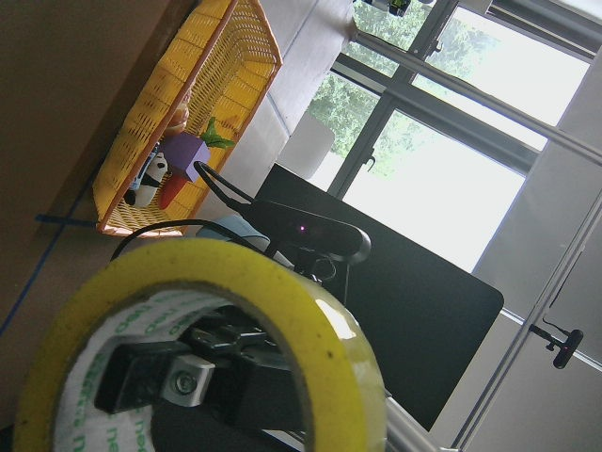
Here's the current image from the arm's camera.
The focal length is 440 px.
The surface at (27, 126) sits nineteen inches from the camera.
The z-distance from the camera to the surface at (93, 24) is nineteen inches.
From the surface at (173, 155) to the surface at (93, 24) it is ten inches.
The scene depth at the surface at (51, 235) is twenty-four inches.
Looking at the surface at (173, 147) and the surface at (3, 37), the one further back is the surface at (173, 147).
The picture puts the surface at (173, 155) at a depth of twenty-eight inches.
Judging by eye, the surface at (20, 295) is twenty-four inches from the camera.
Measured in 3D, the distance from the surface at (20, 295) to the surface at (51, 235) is four inches.
